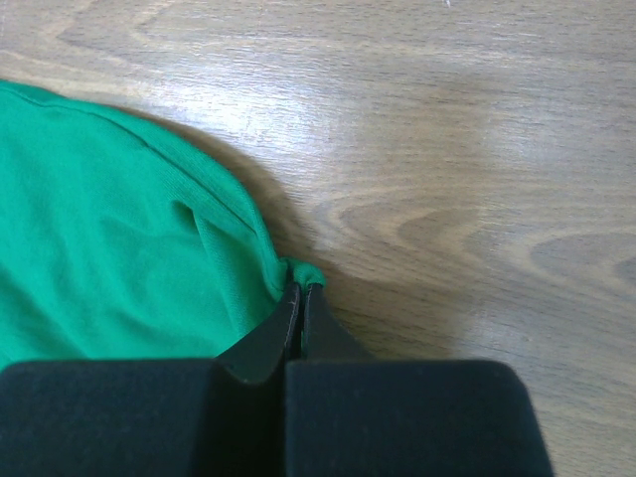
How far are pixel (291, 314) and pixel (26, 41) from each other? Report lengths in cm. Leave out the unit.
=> 17.5
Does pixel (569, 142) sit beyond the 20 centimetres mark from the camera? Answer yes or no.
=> no
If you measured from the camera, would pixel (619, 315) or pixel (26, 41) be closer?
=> pixel (619, 315)
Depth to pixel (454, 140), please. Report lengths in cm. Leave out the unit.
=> 13.1
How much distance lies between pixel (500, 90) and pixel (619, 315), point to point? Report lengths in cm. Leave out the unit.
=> 8.4
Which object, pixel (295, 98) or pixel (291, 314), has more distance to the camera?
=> pixel (295, 98)
